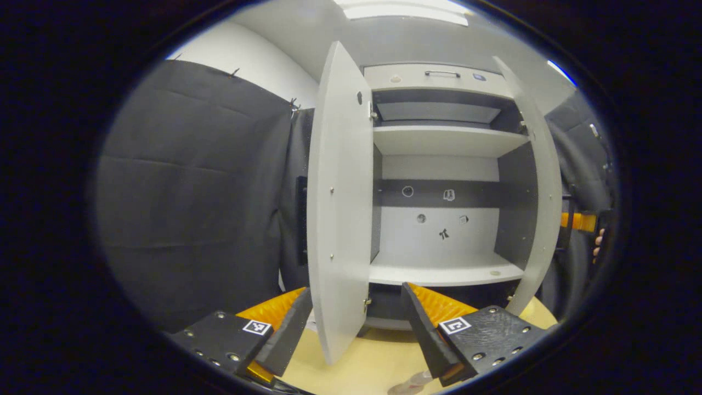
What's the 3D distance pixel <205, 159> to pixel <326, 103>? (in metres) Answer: 0.857 m
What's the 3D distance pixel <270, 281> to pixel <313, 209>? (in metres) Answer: 1.084 m
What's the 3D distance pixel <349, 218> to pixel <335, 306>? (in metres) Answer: 0.185 m
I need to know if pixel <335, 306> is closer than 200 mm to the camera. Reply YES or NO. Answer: NO
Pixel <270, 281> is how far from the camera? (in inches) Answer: 38.1 in
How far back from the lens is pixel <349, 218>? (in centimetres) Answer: 31.0 cm
